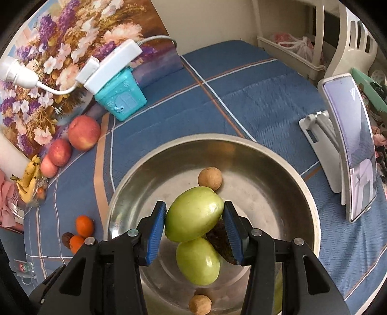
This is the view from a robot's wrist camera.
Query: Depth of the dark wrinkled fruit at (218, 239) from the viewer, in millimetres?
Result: 117mm
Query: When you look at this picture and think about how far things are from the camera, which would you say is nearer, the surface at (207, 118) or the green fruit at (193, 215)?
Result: the green fruit at (193, 215)
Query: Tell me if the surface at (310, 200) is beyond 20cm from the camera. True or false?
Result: false
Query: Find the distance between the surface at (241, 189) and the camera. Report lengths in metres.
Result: 0.151m
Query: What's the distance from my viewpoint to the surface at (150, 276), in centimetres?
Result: 13.9cm
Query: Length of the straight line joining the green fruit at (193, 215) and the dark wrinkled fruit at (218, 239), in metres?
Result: 0.047m
